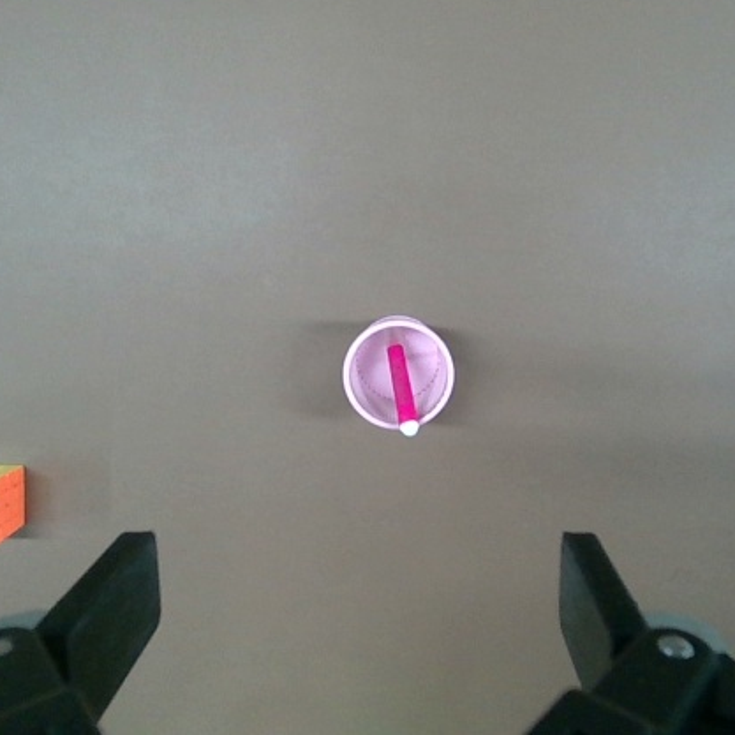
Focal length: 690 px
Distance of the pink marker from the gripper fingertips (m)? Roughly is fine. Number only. 0.41
